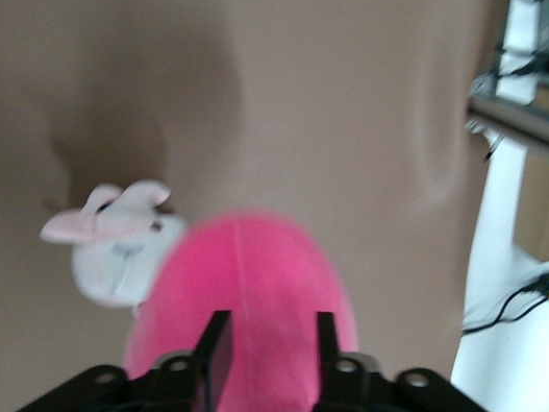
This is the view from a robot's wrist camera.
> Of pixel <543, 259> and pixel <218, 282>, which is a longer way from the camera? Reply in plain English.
Pixel <543, 259> lies farther out.
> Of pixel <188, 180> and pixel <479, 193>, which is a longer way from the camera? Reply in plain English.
Pixel <479, 193> lies farther out.
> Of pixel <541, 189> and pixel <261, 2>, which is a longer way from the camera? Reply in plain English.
Pixel <541, 189> lies farther out.
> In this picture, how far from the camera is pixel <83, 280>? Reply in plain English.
Roughly 0.487 meters from the viewpoint.
